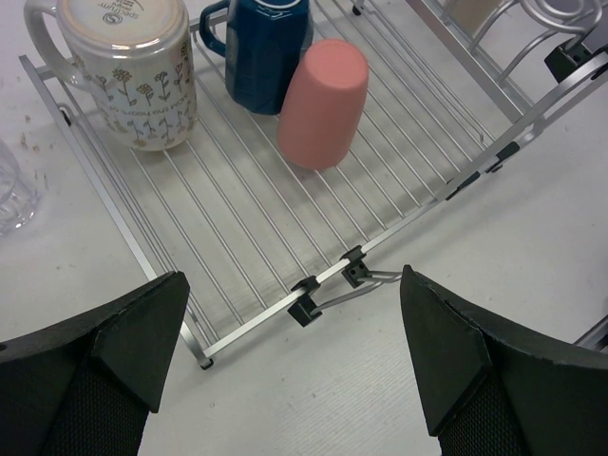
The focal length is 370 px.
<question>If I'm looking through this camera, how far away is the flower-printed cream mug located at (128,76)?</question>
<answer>It's 10.2 inches away.</answer>
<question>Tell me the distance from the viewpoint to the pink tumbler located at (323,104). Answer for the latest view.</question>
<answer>Roughly 11.6 inches.</answer>
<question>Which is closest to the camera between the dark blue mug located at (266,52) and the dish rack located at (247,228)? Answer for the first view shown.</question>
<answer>The dark blue mug is closest.</answer>
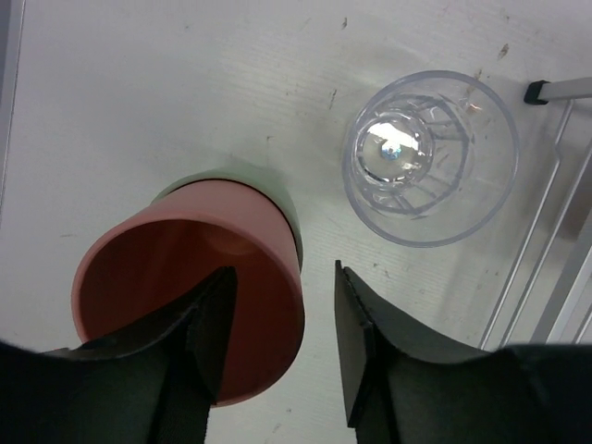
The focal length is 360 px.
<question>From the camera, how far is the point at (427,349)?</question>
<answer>Somewhere near 2.7 inches.</answer>
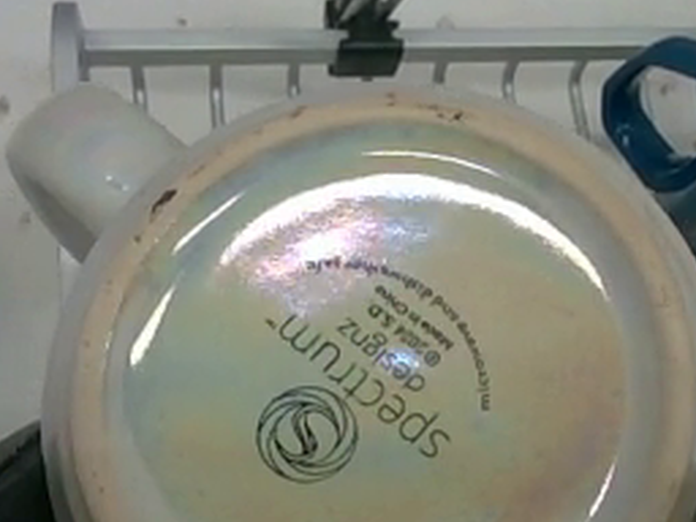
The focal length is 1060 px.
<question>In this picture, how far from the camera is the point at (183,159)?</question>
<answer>Looks like 5.4 inches.</answer>
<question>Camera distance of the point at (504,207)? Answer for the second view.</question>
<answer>About 10.3 inches from the camera.</answer>
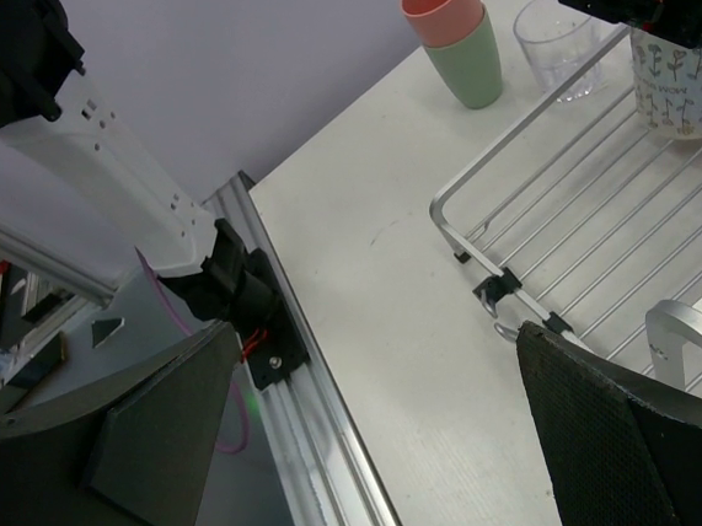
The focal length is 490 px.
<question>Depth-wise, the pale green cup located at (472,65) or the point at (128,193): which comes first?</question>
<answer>The point at (128,193), it seems.</answer>
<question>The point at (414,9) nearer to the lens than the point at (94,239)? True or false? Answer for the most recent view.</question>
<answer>true</answer>
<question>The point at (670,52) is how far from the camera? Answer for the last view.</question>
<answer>Looks like 12.5 inches.</answer>
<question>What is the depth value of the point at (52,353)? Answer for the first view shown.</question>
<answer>Roughly 2.9 inches from the viewpoint.</answer>
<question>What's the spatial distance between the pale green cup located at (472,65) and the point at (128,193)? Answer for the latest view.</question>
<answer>About 15.0 inches apart.</answer>
